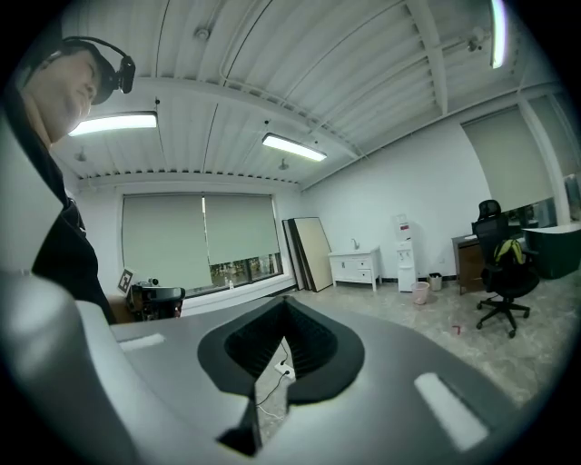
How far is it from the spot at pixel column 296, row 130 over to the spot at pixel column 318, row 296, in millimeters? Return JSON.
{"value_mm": 3171}
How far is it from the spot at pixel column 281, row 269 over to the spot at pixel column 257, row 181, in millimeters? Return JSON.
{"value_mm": 2428}
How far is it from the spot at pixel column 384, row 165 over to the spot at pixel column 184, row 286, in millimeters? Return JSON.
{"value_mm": 4763}
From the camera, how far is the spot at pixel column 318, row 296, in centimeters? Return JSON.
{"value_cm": 271.7}
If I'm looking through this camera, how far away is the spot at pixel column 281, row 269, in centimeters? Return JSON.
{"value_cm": 370.1}
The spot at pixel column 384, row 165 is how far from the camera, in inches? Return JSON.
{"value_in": 92.4}
